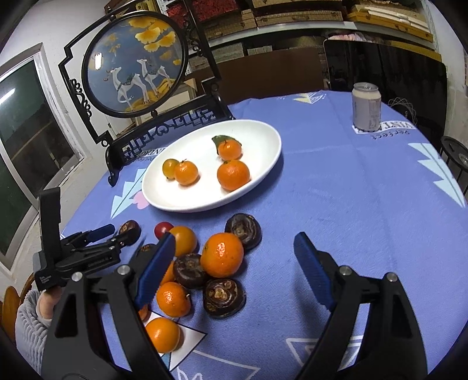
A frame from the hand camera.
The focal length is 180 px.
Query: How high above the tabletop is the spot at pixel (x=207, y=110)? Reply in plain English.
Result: Relative to the tabletop, the height of the spot at pixel (x=207, y=110) is 4.5 cm.
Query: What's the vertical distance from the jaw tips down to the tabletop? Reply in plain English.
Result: To bring its tips level with the tabletop, the hand must descend 6.7 cm.
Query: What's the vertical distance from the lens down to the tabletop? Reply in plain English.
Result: The camera is 17.6 cm above the tabletop.
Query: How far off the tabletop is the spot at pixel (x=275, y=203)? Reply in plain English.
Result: The spot at pixel (x=275, y=203) is 0.0 cm above the tabletop.
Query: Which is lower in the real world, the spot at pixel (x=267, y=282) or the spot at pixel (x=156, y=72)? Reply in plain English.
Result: The one that's lower is the spot at pixel (x=267, y=282).
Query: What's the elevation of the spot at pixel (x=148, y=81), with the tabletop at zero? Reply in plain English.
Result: Measured up from the tabletop, the spot at pixel (x=148, y=81) is at 19.1 cm.
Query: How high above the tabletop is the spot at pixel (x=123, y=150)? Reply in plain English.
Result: The spot at pixel (x=123, y=150) is 4.8 cm above the tabletop.
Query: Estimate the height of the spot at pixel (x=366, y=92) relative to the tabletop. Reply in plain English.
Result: Measured up from the tabletop, the spot at pixel (x=366, y=92) is at 8.2 cm.
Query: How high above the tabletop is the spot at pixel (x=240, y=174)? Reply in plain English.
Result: Relative to the tabletop, the height of the spot at pixel (x=240, y=174) is 3.4 cm.
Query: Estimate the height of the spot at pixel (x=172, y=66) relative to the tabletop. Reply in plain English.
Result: Measured up from the tabletop, the spot at pixel (x=172, y=66) is at 20.0 cm.
